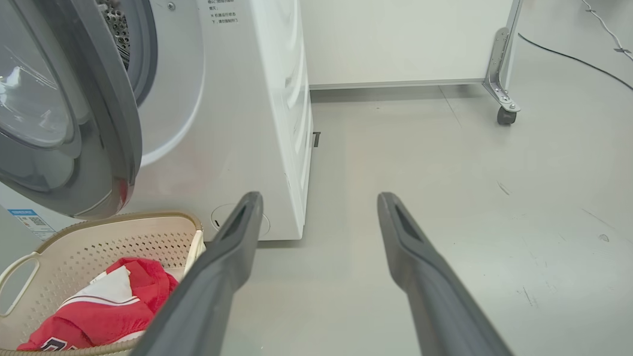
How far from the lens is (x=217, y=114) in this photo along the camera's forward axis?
0.38m

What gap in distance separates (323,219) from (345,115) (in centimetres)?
45.3

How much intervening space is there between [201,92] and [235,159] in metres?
0.11

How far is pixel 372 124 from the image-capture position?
3.022 ft

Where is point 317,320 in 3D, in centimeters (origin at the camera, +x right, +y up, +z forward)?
(0.1, -23.0, 47.9)

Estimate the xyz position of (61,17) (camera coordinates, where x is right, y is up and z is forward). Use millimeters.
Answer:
(-161, 101, 172)

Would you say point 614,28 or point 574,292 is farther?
point 614,28

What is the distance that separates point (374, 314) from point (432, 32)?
0.78 m

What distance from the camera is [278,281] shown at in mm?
534

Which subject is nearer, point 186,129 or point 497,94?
point 186,129

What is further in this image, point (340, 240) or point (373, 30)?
point (373, 30)

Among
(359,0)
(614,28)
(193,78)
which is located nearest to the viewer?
(193,78)

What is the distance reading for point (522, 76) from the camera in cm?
110.0

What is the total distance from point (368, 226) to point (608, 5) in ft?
7.41

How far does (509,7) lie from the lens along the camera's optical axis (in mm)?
789

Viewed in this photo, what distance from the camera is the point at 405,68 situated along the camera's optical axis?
93.7 centimetres

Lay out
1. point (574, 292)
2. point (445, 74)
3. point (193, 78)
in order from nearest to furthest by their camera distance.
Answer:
point (193, 78) → point (574, 292) → point (445, 74)

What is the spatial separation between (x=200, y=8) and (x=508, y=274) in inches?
24.07

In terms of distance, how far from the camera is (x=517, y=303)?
480 millimetres

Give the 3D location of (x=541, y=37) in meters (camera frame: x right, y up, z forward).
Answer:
(1.069, 0.669, 1.386)

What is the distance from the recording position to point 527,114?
2.960 ft

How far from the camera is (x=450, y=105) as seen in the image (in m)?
0.97

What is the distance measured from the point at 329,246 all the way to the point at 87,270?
1.452 ft
